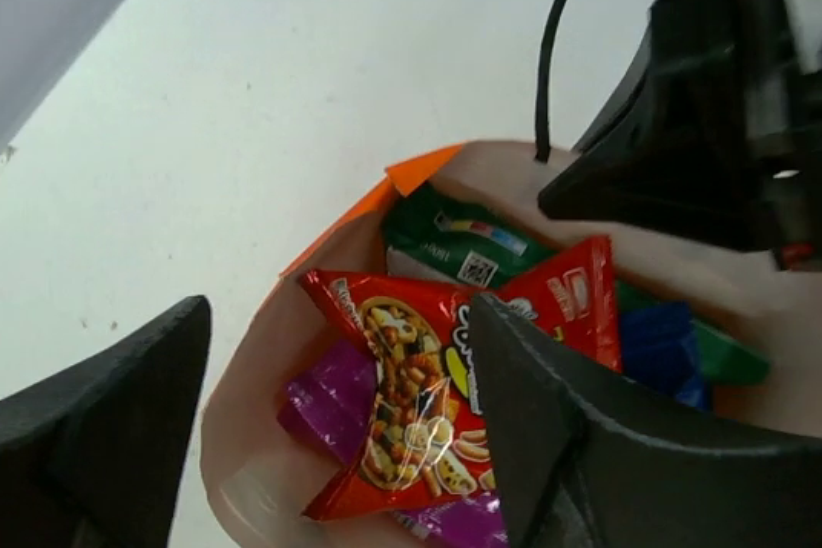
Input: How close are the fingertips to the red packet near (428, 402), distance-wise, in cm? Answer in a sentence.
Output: The gap from the gripper tips to the red packet near (428, 402) is around 11.6 cm.
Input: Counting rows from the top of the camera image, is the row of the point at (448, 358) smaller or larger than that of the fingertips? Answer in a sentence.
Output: The row number is larger for the point at (448, 358).
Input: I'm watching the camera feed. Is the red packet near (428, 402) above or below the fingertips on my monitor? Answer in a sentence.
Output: The red packet near (428, 402) appears below the fingertips in the photo.
